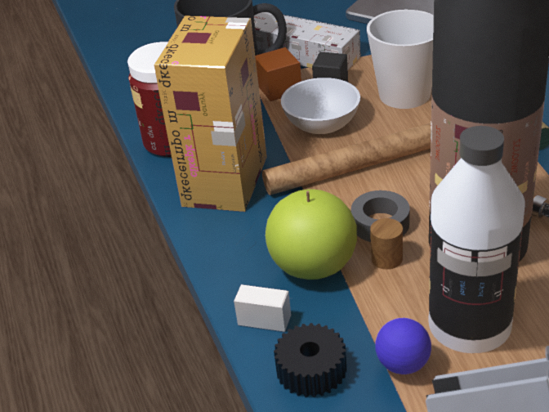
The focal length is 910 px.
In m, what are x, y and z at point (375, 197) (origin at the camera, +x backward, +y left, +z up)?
(-0.843, -0.094, 0.008)

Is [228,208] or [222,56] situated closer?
[222,56]

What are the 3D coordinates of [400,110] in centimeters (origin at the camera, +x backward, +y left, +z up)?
(-98.6, -13.7, 10.3)

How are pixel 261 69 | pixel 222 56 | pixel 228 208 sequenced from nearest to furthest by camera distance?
pixel 222 56 < pixel 228 208 < pixel 261 69

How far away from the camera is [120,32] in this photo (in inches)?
46.73

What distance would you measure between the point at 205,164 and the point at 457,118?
0.850 ft

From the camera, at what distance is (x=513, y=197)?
0.64 m

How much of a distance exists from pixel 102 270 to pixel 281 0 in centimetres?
110.6

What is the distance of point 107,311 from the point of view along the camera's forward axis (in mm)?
2043

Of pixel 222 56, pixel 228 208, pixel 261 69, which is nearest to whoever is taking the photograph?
pixel 222 56

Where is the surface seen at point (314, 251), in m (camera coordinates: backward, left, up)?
(-0.746, -0.033, -0.037)

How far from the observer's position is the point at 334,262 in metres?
0.76

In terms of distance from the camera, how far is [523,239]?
771mm

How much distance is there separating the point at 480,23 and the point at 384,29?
363 millimetres

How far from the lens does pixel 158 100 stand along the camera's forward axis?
90.8cm

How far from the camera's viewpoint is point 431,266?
691 mm

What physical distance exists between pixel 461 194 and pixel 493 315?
0.365 feet

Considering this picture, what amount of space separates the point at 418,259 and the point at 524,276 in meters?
0.09

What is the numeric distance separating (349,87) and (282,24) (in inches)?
4.91

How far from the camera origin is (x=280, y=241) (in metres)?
0.76

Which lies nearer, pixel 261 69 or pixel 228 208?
pixel 228 208

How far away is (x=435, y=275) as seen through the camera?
68.7 centimetres
